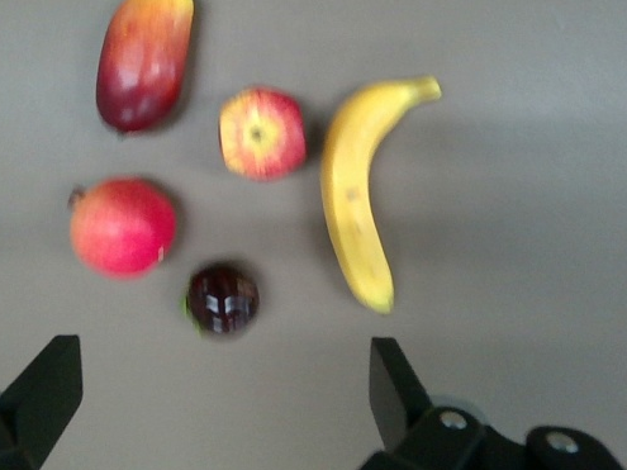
What lateral offset separates the banana from the gripper's fingertips? 10.1 cm to the right.
How far is it from the fingertips to the apple at x=261, y=133? 21.2 cm.
What up/down adjustment of the end effector, in its own frame, centers it on the banana? 9.5 cm up.
